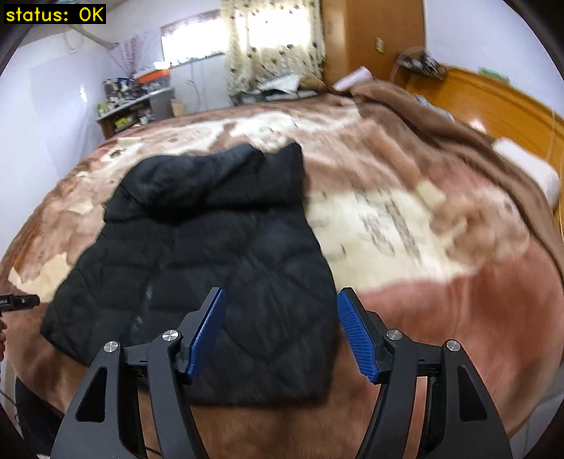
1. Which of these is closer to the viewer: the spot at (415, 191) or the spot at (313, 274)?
the spot at (313, 274)
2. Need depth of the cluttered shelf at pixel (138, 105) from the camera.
around 58.4 inches
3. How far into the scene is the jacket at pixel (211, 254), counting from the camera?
around 12.2 inches
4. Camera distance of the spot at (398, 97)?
around 21.6 inches
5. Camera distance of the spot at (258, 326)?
around 8.6 inches
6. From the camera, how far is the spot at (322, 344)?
around 7.6 inches
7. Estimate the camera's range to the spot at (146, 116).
around 58.6 inches
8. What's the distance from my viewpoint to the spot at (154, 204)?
around 14.2 inches
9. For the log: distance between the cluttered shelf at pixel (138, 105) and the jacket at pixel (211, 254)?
around 85.4 inches
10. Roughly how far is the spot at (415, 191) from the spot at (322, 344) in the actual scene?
around 15.5 inches
